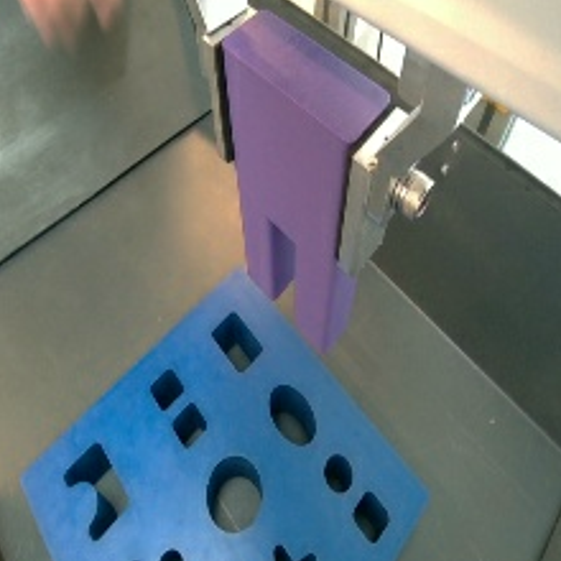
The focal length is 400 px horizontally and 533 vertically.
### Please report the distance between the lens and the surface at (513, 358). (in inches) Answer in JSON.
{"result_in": 15.1}

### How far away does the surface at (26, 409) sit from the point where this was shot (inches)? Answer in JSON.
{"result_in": 14.9}

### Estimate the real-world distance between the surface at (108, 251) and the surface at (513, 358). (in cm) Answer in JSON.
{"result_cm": 44.1}

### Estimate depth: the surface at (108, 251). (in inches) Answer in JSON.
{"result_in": 18.2}

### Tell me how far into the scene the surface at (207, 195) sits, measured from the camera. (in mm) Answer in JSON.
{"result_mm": 508}

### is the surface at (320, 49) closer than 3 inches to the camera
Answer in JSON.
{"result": false}

